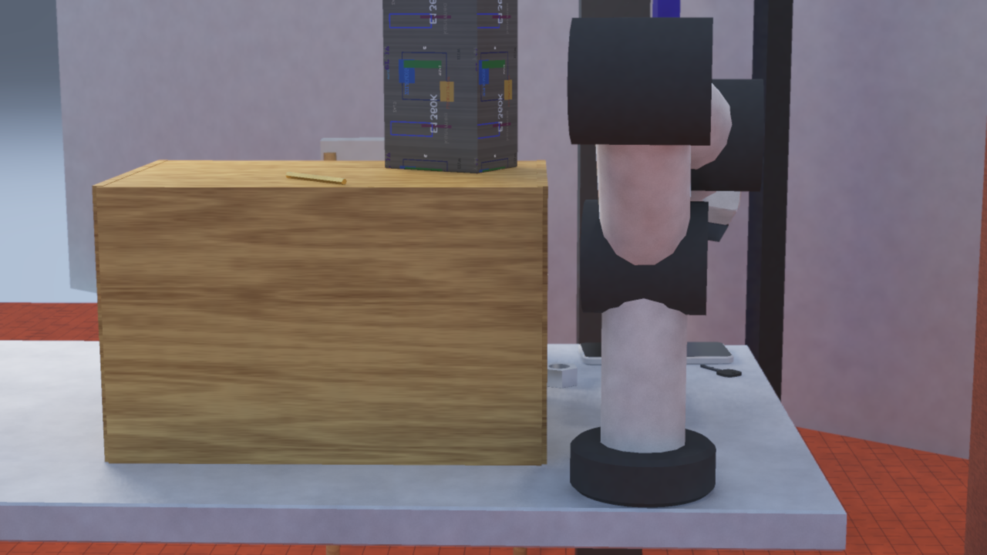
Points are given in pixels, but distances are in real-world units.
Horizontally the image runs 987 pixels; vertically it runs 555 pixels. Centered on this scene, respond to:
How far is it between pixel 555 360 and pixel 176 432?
0.479 metres

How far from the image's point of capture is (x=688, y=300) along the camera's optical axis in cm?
108.5

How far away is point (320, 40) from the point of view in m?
5.230

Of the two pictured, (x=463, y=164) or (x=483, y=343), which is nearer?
(x=483, y=343)

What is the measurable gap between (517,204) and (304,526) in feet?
0.940

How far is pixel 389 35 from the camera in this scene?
1.287 m

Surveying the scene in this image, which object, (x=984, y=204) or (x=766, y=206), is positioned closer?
(x=984, y=204)

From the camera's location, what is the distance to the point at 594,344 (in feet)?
5.254

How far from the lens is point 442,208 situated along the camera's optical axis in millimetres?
1166

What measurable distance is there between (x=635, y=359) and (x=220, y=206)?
1.106ft

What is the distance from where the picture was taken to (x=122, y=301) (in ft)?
3.884

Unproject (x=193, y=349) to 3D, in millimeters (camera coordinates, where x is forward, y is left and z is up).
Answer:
(1189, 232, -56)

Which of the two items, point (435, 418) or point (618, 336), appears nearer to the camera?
point (618, 336)

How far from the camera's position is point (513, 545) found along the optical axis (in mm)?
1100

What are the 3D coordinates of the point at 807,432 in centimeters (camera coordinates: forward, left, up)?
(416.2, -85.1, -41.9)

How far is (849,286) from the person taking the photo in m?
4.057

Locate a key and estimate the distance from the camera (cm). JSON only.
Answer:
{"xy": [723, 371], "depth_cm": 149.9}

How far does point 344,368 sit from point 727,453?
0.314 metres
